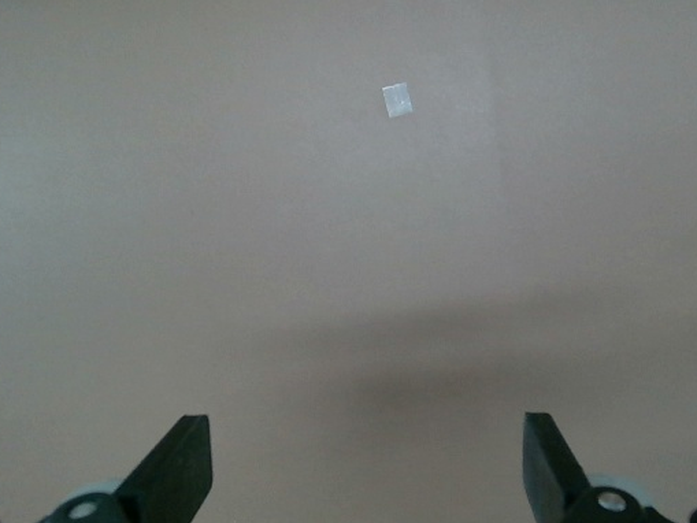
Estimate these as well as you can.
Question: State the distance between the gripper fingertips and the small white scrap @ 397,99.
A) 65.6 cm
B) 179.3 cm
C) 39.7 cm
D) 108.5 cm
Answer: C) 39.7 cm

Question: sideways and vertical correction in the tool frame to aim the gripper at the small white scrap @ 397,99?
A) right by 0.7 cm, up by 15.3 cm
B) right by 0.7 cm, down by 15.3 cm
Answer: A) right by 0.7 cm, up by 15.3 cm

